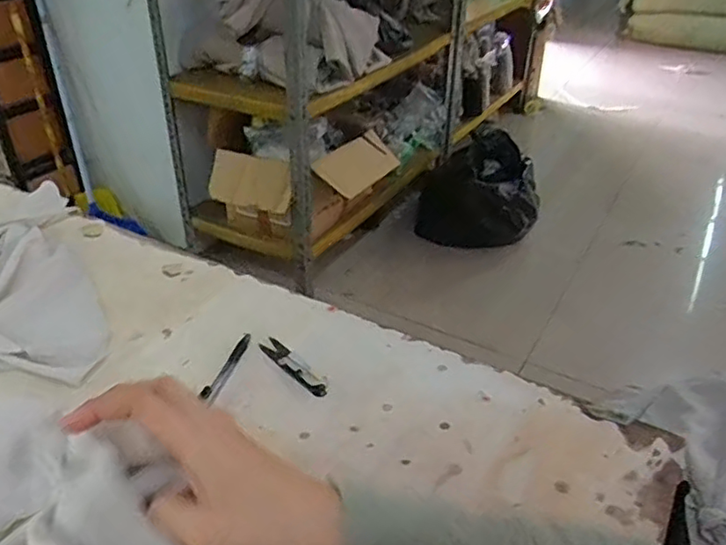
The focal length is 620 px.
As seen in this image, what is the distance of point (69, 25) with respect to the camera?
6.159ft

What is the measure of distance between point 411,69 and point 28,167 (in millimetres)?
1332

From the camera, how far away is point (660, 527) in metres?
0.483

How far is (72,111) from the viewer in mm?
2029

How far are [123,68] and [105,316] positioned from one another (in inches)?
55.27

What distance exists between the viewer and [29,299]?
70.1 centimetres

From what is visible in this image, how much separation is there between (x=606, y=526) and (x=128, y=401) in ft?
1.238

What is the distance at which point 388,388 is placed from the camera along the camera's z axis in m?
0.601

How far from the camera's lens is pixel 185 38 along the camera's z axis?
68.38 inches

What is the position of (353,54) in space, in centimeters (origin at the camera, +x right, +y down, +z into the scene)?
(-2.6, -60.6, 173.4)

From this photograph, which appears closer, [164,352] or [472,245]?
[164,352]

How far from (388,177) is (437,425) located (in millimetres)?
1513

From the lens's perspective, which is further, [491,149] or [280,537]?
[491,149]

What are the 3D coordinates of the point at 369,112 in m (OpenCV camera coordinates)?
(0.022, -0.541, 2.117)

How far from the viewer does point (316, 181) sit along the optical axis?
1.770m

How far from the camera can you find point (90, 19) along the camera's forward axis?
71.72 inches

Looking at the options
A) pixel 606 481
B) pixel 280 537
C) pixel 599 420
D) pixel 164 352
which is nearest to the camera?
pixel 280 537

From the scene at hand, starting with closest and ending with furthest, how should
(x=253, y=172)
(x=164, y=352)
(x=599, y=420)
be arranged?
(x=599, y=420), (x=164, y=352), (x=253, y=172)

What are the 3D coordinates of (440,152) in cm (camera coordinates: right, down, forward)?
(30.3, -46.7, 243.0)

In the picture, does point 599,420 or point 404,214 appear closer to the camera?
point 599,420

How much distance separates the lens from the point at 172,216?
6.779 feet

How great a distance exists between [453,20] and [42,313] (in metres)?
1.888

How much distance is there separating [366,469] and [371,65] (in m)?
1.517
